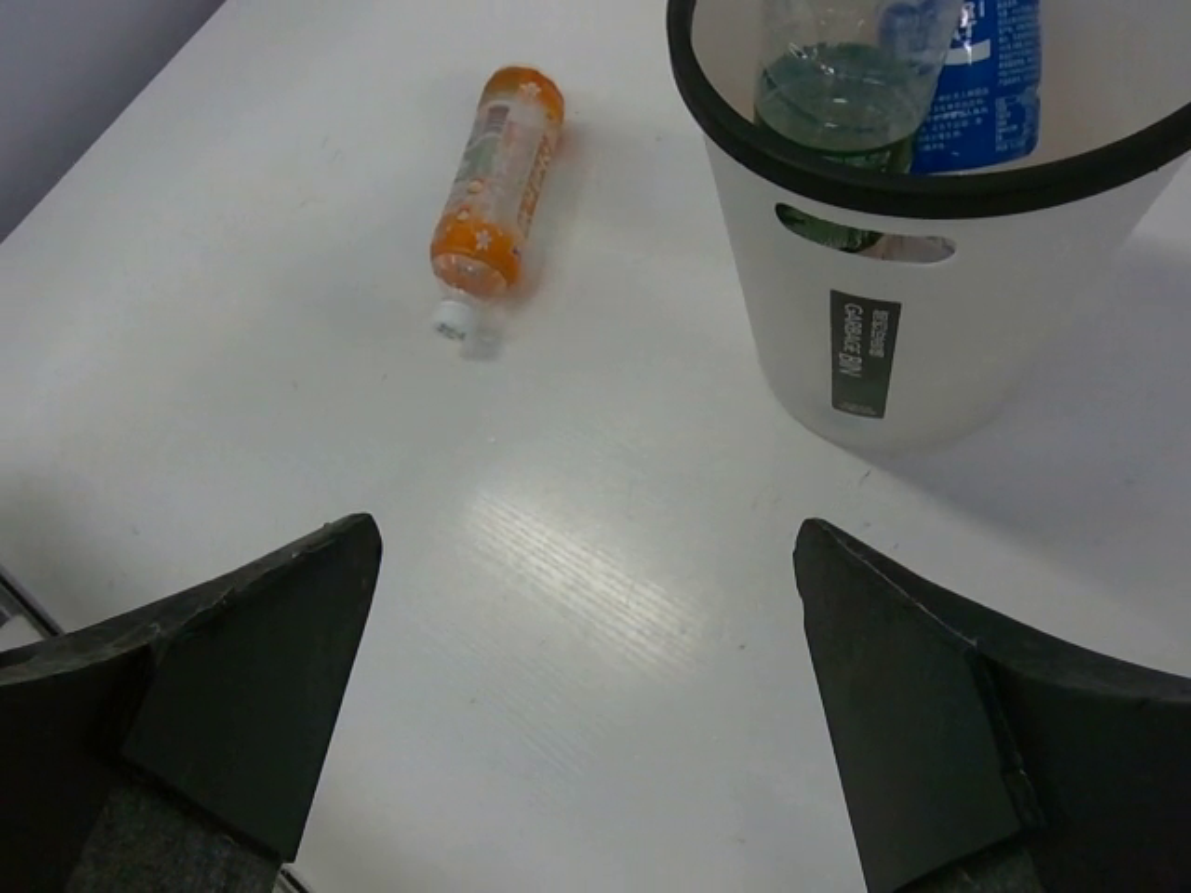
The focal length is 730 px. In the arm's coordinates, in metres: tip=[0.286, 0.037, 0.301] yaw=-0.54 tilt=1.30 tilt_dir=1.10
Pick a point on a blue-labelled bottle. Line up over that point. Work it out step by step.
Blue-labelled bottle: at (977, 84)
Spot straight below the gripper: (719, 684)
Gap right in the image ≈ 0.132 m
Gap up in the image ≈ 0.204 m
Image right, in the arm's axes = (cos(yaw), sin(yaw)) = (cos(-0.54), sin(-0.54)) = (0.858, -0.514)
Image up, in the arm's axes = (-sin(yaw), cos(yaw)) = (0.514, 0.858)
Move = gap right × image right + gap up × image up = 0.132 × (0.858, -0.514) + 0.204 × (0.514, 0.858) = (0.218, 0.107) m
Target = tip + move = (0.286, 0.037) + (0.218, 0.107) = (0.504, 0.144) m
Distance to move = √(0.218² + 0.107²) = 0.243 m
Lined up already (within 0.02 m)? 0.243 ≥ 0.02, so no
